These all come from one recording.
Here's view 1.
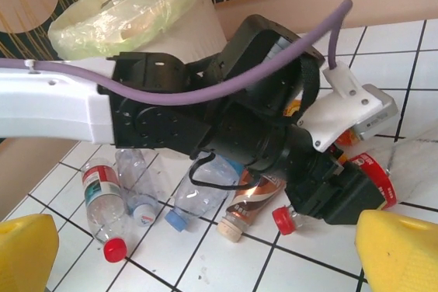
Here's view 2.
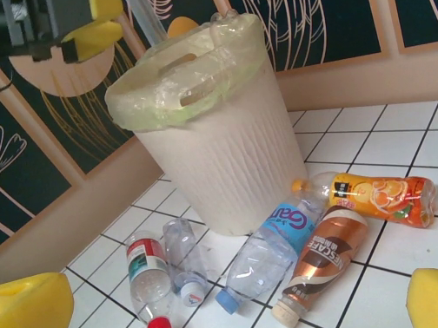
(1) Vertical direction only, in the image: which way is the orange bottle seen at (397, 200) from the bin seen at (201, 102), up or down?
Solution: Down
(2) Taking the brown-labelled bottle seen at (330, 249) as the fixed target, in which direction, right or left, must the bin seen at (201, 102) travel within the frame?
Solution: Right
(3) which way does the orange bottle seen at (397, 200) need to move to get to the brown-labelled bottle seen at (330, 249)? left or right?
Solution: Left
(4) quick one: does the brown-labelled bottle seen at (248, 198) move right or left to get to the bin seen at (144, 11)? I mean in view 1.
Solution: Left
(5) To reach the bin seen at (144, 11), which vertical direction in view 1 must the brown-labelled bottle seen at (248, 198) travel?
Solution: Up
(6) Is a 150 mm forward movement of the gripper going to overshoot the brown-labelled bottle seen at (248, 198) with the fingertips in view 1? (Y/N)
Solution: N
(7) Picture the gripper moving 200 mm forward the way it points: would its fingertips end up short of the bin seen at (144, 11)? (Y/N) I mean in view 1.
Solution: Y
